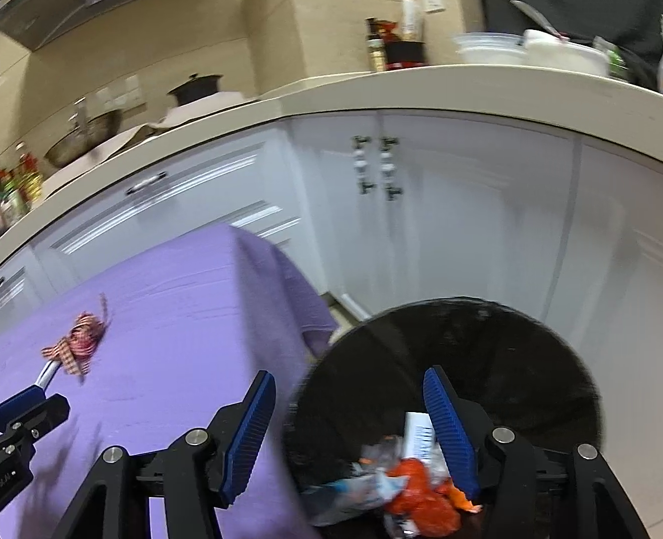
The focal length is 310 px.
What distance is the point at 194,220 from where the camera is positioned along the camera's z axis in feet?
2.567

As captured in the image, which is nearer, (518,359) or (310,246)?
(518,359)

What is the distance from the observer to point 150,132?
672 mm

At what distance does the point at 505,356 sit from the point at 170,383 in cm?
32.9

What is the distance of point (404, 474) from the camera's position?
0.241m

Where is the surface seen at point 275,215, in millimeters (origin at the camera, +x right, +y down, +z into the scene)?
(-169, -166, 913)

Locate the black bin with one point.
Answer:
[444, 363]

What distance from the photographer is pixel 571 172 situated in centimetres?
24.6

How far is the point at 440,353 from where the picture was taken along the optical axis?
0.334 metres

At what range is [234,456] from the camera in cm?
6.9

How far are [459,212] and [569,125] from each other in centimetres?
23.8

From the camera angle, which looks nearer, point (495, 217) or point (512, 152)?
point (512, 152)

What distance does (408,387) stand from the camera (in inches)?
13.05

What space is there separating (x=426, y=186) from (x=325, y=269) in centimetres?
62.7

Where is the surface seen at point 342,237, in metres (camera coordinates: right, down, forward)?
(0.029, -0.087, 0.833)

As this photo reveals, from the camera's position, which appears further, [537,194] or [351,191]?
[351,191]

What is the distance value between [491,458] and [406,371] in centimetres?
28.0

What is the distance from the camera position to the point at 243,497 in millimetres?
119
